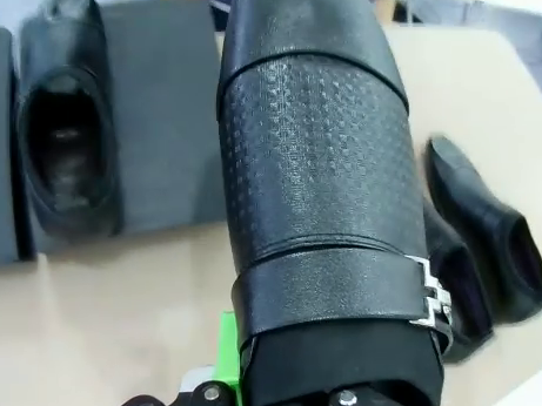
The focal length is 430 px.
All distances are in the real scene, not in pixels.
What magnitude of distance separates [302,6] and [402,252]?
0.091m

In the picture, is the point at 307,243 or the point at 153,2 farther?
the point at 153,2

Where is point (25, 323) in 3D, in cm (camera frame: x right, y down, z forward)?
(-25.1, 12.2, 37.4)

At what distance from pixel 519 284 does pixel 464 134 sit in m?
0.267

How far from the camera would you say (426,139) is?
0.587 metres

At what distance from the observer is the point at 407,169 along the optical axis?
0.428ft

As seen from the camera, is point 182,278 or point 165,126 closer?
point 165,126

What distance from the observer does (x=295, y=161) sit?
12.0 centimetres

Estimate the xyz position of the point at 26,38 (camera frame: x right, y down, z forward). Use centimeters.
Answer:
(-23.7, -16.6, 35.0)

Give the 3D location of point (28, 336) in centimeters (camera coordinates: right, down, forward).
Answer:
(-24.6, 13.4, 37.0)

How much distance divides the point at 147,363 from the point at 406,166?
1.155 ft

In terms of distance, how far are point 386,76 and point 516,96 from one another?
719 mm

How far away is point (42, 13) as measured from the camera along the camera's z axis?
0.351 metres

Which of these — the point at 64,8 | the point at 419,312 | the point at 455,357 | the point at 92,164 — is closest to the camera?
the point at 419,312

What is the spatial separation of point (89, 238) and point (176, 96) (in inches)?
6.84

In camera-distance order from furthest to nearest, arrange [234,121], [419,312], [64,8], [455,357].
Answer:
[455,357] > [64,8] > [234,121] > [419,312]

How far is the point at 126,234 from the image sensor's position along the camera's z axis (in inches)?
14.74

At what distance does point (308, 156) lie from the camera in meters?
0.120

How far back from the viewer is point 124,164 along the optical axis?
385 millimetres

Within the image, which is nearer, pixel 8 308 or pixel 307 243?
pixel 307 243

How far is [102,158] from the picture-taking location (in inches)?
12.17

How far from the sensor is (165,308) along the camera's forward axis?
417 millimetres

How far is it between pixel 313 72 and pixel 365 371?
89mm
